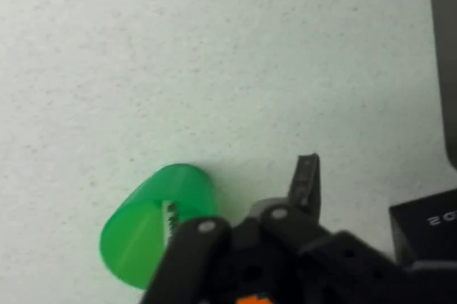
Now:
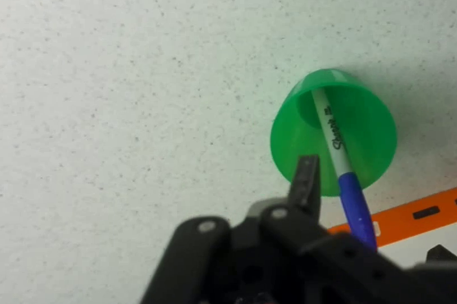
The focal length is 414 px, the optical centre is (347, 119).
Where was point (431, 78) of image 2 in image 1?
[279, 176]
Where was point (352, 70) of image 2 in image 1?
[207, 165]
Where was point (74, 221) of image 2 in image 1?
out of view
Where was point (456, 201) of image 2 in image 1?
hidden
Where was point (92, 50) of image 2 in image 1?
out of view
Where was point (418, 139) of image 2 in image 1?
hidden
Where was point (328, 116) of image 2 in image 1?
[170, 214]
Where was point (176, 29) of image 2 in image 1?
[32, 121]
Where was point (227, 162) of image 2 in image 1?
[78, 240]
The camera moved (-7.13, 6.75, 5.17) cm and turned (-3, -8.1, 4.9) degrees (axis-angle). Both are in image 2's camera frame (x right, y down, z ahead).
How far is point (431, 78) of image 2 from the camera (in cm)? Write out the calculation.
Match in image 1: (279, 176)
Lens distortion: small
Without the rotation = (279, 176) rotated by (3, 8.1, -4.9) degrees = (342, 156)
Shift in x = 342 − 431 = -89 px
Pixels from centre = 342 − 347 = -5 px
Depth = (focal length × move right − pixels from centre × move ahead) ÷ shift = (414 × (-7.13) − (-5) × 5.17) ÷ (-89) = (-2951.82 − (-25.85)) ÷ (-89) = -2925.97 ÷ (-89) = 32.9 cm
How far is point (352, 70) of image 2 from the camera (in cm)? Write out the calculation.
Match in image 1: (207, 165)
Lens distortion: small
Without the rotation = (207, 165) rotated by (3, 8.1, -4.9) degrees = (273, 151)
Shift in y = 151 − 70 = 81 px
Pixels from centre = 151 − 119 = 32 px
Depth = (focal length × move down − pixels from centre × move ahead) ÷ shift = (414 × 6.75 − 32 × 5.17) ÷ 81 = (2794.5 − 165.44) ÷ 81 = 2629.06 ÷ 81 = 32.5 cm
